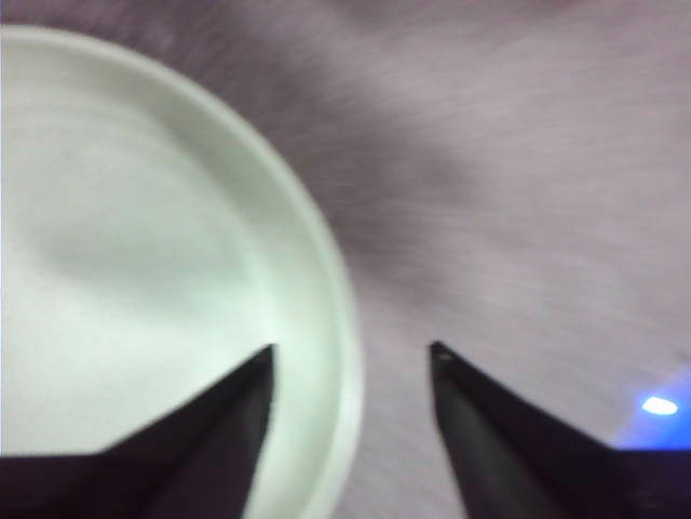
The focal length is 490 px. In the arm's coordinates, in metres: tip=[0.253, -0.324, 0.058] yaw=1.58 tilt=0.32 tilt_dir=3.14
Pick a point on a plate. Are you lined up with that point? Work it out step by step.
Plate: at (168, 249)
Spot straight below the gripper: (353, 339)
Gap right in the picture ≈ -0.062 m
Gap up in the picture ≈ 0.030 m
Picture right, in the arm's axes = (cos(yaw), sin(yaw)) = (cos(1.58), sin(1.58)) = (-0.009, 1.000)
Picture up, in the arm's axes = (-sin(yaw), cos(yaw)) = (-1.000, -0.009)
Move = gap right × picture right + gap up × picture up = -0.062 × (-0.009, 1.000) + 0.030 × (-1.000, -0.009) = (-0.029, -0.062) m
Target = tip + move = (0.253, -0.324) + (-0.029, -0.062) = (0.224, -0.386) m
Length of the move = √((-0.029)² + (-0.062)²) = 0.068 m
Lined up (within 0.02 m)? 0.068 ≥ 0.02, so no
